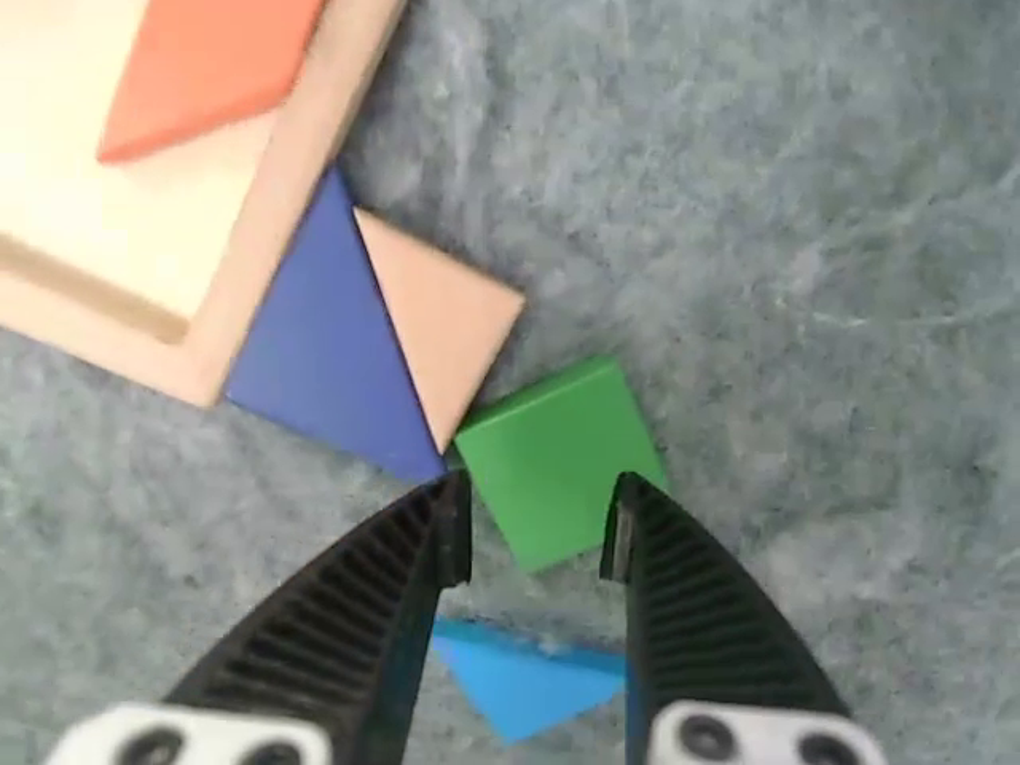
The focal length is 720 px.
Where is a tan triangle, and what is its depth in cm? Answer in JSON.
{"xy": [440, 325], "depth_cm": 13.6}
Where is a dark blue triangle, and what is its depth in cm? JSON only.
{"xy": [332, 341], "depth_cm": 13.5}
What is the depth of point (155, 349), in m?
0.13
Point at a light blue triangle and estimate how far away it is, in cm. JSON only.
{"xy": [521, 678], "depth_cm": 15.7}
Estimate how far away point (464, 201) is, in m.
0.14
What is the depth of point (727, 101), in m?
0.14
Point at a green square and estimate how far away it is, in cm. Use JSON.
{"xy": [560, 456], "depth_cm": 14.5}
